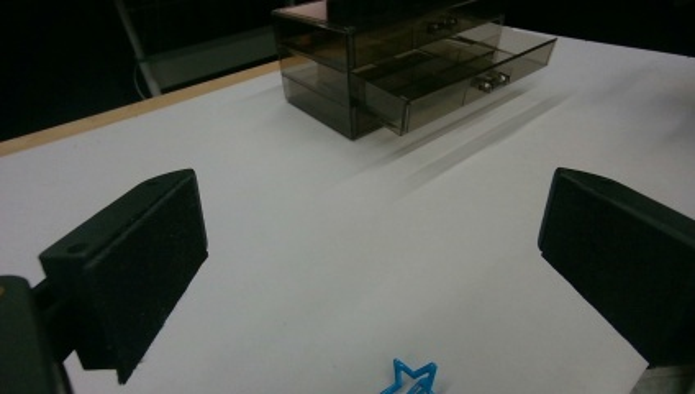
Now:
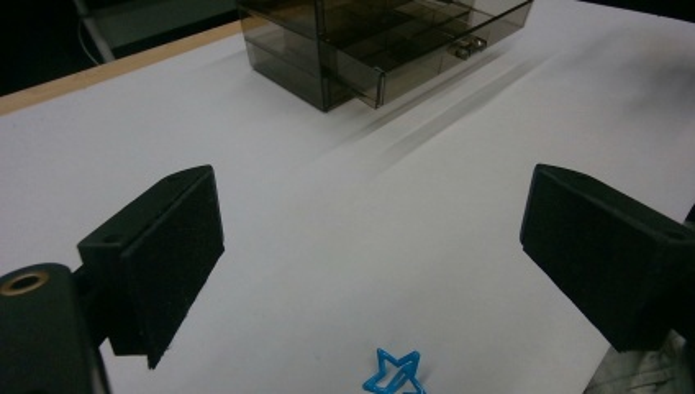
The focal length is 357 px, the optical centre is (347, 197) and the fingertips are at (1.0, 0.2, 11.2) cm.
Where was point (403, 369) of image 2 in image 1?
[420, 382]
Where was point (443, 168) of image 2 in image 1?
[466, 193]
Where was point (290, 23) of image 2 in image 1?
[324, 59]
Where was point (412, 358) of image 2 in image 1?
[428, 370]
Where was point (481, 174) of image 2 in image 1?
[505, 200]
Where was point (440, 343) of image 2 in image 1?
[461, 359]
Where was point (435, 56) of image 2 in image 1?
[459, 90]
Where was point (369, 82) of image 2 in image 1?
[396, 112]
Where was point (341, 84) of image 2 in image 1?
[370, 114]
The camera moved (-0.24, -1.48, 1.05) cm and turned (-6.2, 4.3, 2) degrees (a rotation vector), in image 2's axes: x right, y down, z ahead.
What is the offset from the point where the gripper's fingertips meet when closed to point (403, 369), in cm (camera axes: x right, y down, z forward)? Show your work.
Same point in image 1: (420, 382)
Lens distortion: small
With the camera's turn undone = (420, 382) rotated by (6.2, -4.3, -2) degrees = (395, 331)
Parallax in y = 331 - 369 = -38 px
Pixels from centre = 331 - 197 = 134 px
Depth = (focal length · move down - pixels from centre · move ahead) / parallax = (357 · (-1.48) - 134 · 1.05) / (-38) = (-528.36 - 140.7) / (-38) = -669.06 / (-38) = 17.6 cm
Right of the camera = (x - centre x) · depth / focal length = (403 - 347) · 17.6 / 357 = 2.8 cm
Down from the camera = (y - centre y) · depth / focal length = (369 - 197) · 17.6 / 357 = 8.5 cm
Offset = (right, down, depth) - fingertips = (2.8, 8.5, 17.6) - (1.0, 0.2, 11.2) = (1.8, 8.3, 6.4) cm
Between the fingers? no
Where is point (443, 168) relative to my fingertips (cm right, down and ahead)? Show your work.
Same point in image 1: (466, 193)
Lens distortion: small
With the camera's turn undone = (466, 193) rotated by (6.2, -4.3, -2) degrees = (437, 151)
Parallax in y = 151 - 168 = -17 px
Pixels from centre = 151 - 197 = -46 px
Depth = (focal length · move down - pixels from centre · move ahead) / parallax = (357 · (-1.48) - (-46) · 1.05) / (-17) = (-528.36 - (-48.3)) / (-17) = -480.06 / (-17) = 28.2 cm
Right of the camera = (x - centre x) · depth / focal length = (443 - 347) · 28.2 / 357 = 7.6 cm
Down from the camera = (y - centre y) · depth / focal length = (168 - 197) · 28.2 / 357 = -2.3 cm
Offset = (right, down, depth) - fingertips = (7.6, -2.3, 28.2) - (1.0, 0.2, 11.2) = (6.6, -2.5, 17.0) cm
Between the fingers? no
